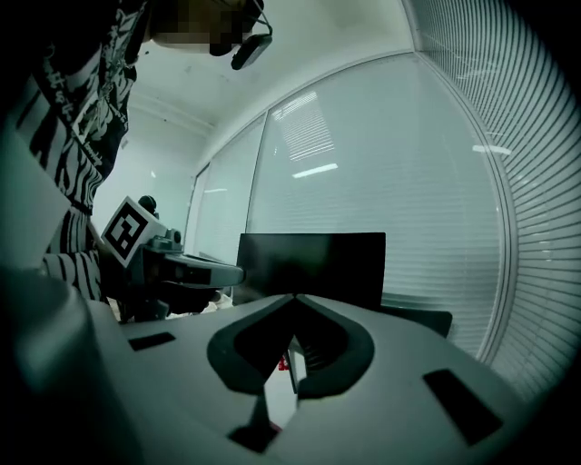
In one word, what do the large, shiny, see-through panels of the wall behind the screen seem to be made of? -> Glass
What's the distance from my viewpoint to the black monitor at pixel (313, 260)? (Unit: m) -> approx. 0.38 meters
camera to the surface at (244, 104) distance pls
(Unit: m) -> approx. 1.59 meters
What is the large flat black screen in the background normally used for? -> It is normally used to display images, video or information from a computer.
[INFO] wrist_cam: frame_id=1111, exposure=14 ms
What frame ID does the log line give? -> 1111
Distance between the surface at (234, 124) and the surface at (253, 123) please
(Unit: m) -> approx. 0.64 meters
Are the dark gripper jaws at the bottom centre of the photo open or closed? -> The tips of the jaws look close together, but there is still a gap between the jaws, so the gripper is partly open.
